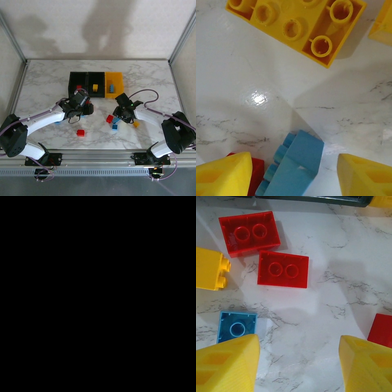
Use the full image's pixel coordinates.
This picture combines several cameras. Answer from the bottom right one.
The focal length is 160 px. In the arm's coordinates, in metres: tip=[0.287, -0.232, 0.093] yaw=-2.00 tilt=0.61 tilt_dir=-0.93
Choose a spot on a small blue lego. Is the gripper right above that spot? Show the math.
Small blue lego: at (237, 326)
Where the gripper would land: (275, 321)
Error right in the image: about -0.038 m
Error up in the image: about 0.000 m
Image right, in the arm's axes = (cos(yaw), sin(yaw)) = (cos(-2.00), sin(-2.00)) = (-0.416, -0.909)
Image up, in the arm's axes = (-sin(yaw), cos(yaw)) = (0.909, -0.416)
Move = error right * image right + error up * image up = -0.038 * (-0.416, -0.909) + 0.000 * (0.909, -0.416) = (0.016, 0.035) m
Target = tip + move = (0.287, -0.232) + (0.016, 0.035) = (0.303, -0.197) m
Length of the move = sqrt(0.016^2 + 0.035^2) = 0.038 m
Lined up (within 0.02 m)? 0.038 >= 0.02, so no
